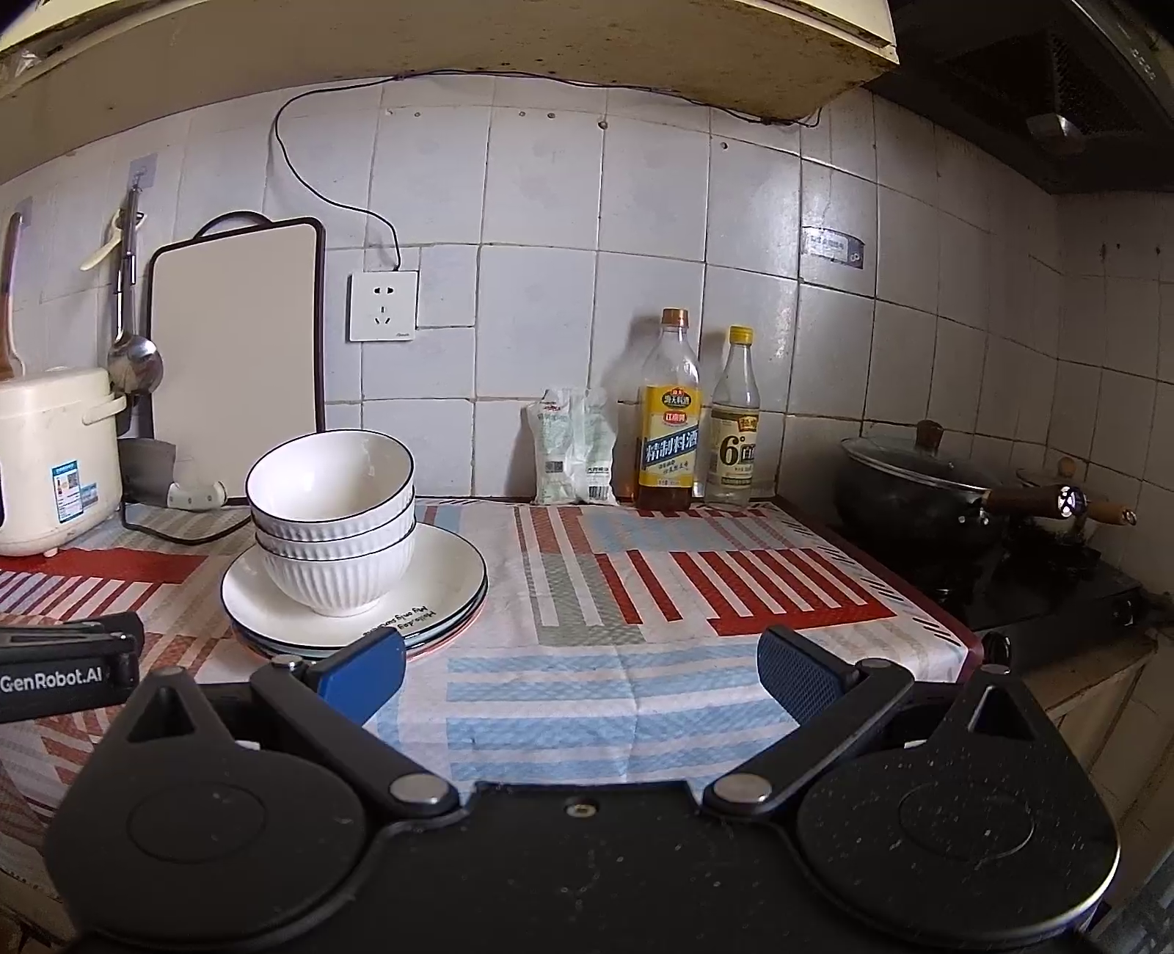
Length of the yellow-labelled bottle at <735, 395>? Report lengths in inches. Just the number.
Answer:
9.7
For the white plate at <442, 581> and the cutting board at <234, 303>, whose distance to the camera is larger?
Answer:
cutting board
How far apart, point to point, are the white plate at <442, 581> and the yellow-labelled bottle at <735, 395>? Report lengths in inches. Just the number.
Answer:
18.5
